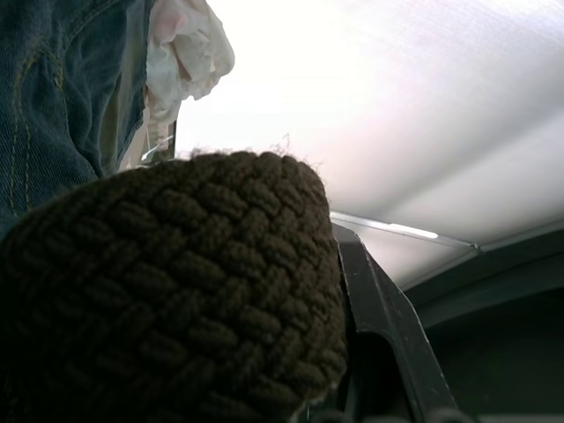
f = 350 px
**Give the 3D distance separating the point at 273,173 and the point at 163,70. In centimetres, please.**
about 53.8 centimetres

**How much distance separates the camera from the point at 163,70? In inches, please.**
about 20.8 inches

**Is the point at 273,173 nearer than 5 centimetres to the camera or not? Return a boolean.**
false

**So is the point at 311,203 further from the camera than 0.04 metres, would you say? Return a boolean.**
true

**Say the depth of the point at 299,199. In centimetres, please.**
about 6.8 centimetres

